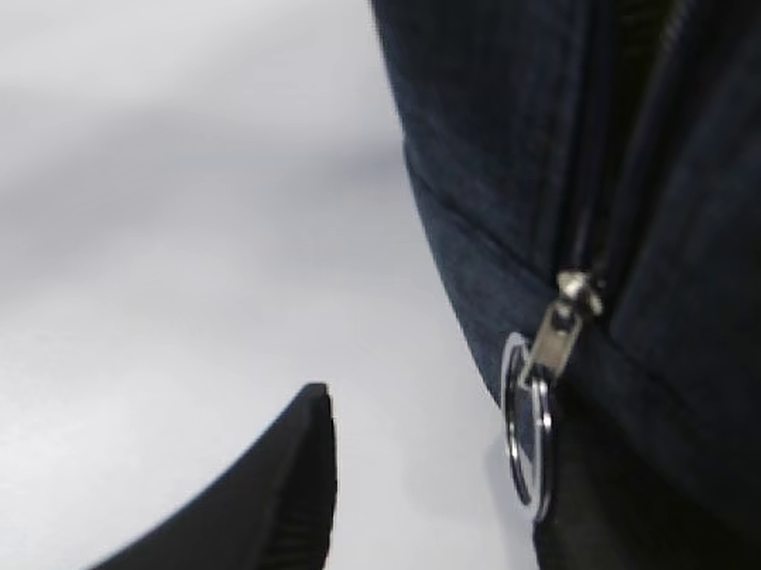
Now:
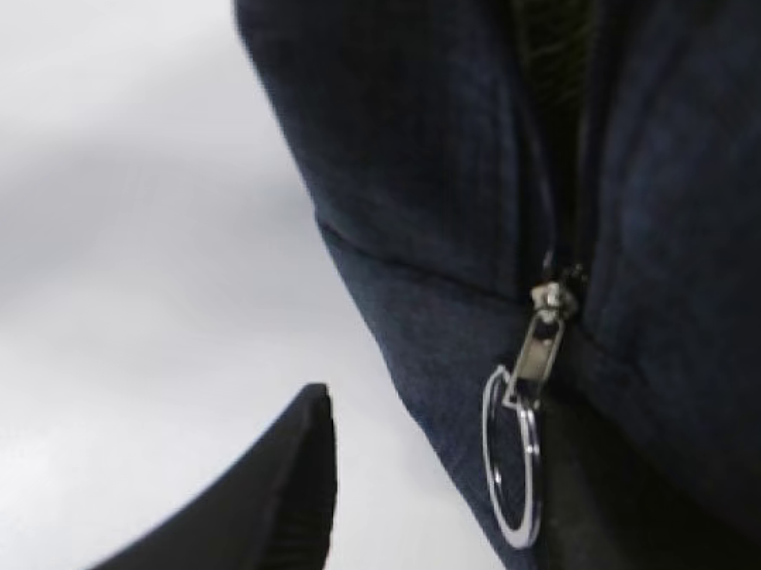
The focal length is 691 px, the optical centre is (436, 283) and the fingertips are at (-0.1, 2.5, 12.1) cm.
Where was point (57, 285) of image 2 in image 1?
[131, 244]
